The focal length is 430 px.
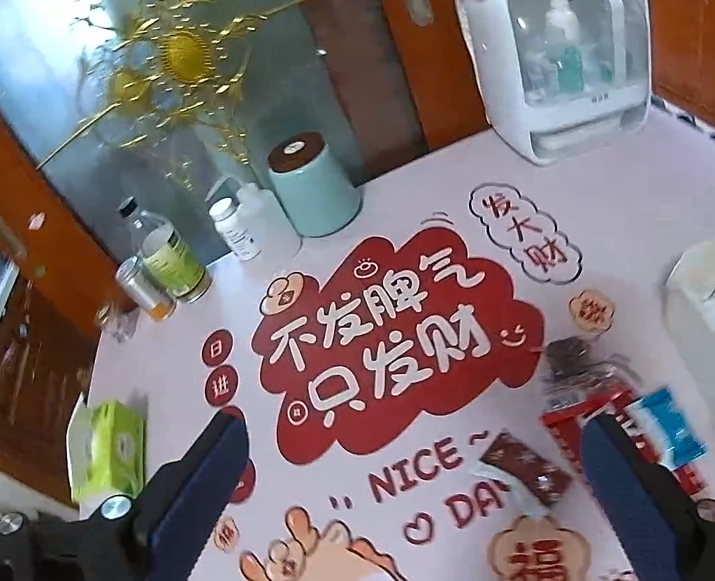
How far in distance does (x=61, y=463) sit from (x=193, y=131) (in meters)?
1.210

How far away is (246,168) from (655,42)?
2.159m

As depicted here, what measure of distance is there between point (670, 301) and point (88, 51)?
796 millimetres

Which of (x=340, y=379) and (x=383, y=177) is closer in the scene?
(x=340, y=379)

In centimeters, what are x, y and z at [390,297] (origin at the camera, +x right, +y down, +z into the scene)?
(4.0, 0.9, 52.7)

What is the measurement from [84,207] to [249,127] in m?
0.314

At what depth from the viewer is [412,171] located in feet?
2.251

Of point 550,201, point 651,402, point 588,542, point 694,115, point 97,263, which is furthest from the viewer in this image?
point 694,115

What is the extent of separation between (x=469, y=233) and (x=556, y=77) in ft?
0.862

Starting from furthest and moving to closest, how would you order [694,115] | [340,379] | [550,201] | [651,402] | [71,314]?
1. [694,115]
2. [71,314]
3. [550,201]
4. [340,379]
5. [651,402]

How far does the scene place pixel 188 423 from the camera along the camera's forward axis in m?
0.514

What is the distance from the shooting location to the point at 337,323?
0.531m

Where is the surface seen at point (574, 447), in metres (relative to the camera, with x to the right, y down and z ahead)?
(0.191, 0.141, 0.332)

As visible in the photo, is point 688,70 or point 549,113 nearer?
point 549,113

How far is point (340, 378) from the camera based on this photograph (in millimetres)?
477

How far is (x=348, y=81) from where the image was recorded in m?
0.634

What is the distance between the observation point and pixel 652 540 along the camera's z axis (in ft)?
0.195

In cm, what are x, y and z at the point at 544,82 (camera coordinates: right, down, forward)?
(24.6, -28.8, 49.8)

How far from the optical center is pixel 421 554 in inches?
12.73

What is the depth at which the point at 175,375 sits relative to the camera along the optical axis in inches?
22.92

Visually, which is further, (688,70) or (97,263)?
(688,70)

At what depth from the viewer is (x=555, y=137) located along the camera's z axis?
0.550 m

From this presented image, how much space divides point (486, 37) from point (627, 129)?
0.936 feet
